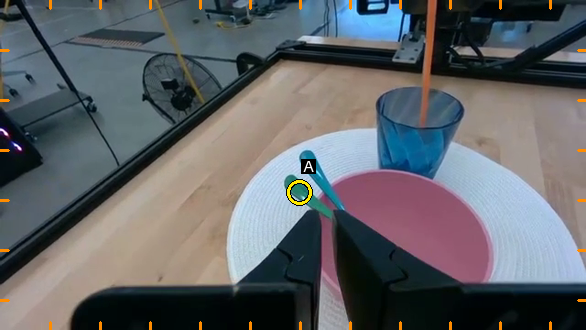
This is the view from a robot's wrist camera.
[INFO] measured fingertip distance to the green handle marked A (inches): 6.4
